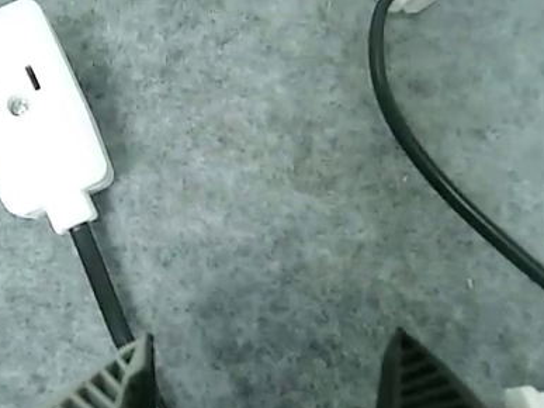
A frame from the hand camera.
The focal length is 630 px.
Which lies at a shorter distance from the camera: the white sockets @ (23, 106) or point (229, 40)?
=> The white sockets @ (23, 106)
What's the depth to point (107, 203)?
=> 17.2 cm
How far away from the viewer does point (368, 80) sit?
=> 18.5 cm
